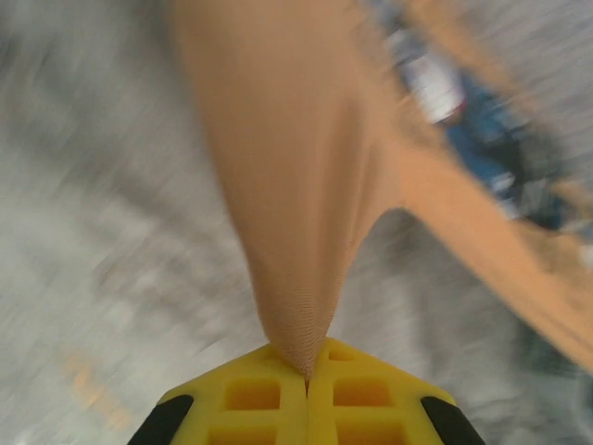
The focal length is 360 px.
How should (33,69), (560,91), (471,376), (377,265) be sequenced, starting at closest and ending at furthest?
(33,69)
(377,265)
(560,91)
(471,376)

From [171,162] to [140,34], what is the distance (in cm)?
9.2

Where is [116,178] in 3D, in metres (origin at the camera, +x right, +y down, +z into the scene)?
(-0.127, -0.031, 0.248)

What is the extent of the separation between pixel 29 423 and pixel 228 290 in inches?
5.81

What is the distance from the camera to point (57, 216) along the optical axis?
227 mm

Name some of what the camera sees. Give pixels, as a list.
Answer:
- orange-tan t-shirt [288,184]

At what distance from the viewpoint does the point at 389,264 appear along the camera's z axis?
0.417 metres

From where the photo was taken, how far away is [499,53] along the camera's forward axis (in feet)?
1.550

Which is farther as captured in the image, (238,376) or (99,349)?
(99,349)

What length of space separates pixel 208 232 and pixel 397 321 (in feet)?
0.839

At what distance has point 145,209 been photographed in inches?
10.19

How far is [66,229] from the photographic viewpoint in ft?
0.755

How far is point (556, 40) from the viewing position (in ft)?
1.407

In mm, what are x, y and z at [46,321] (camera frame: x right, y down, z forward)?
(-159, 61, 224)

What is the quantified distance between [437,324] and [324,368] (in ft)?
1.474

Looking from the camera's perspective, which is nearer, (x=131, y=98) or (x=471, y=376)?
(x=131, y=98)

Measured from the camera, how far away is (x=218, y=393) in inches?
2.55

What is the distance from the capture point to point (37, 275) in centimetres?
22.1
